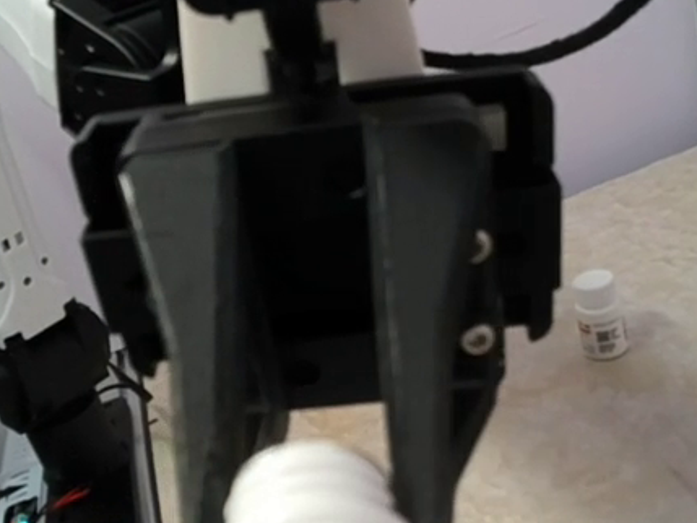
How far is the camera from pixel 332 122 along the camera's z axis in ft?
0.508

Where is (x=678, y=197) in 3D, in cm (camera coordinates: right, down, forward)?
(32.5, -6.2, 78.6)

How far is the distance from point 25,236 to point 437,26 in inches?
18.74

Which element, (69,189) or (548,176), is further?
(69,189)

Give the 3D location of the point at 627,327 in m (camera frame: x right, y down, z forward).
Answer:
(0.210, 0.050, 0.608)

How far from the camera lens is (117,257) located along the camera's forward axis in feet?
0.592

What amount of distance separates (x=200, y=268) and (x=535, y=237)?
0.082 meters

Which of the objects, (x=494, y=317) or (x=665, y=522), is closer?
(x=494, y=317)

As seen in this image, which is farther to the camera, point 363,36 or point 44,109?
point 44,109

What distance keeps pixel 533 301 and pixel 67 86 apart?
0.625ft

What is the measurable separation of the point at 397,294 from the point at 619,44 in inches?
33.13

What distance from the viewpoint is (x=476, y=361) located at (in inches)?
6.43

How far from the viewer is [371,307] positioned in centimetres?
17.4

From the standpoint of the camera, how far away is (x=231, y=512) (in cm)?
10.2

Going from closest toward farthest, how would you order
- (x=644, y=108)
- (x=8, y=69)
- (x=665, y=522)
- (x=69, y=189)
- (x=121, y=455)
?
(x=665, y=522)
(x=121, y=455)
(x=8, y=69)
(x=69, y=189)
(x=644, y=108)

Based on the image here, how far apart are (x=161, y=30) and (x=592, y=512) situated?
345mm

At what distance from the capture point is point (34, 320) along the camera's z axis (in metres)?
0.529

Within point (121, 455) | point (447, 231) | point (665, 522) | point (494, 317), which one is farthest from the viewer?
point (121, 455)

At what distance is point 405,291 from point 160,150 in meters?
0.057

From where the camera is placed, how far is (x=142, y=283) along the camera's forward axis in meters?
0.184

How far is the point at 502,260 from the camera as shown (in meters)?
0.185

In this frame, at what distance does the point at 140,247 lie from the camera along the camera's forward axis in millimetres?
138

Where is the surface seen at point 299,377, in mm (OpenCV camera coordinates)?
(-11, 25, 180)
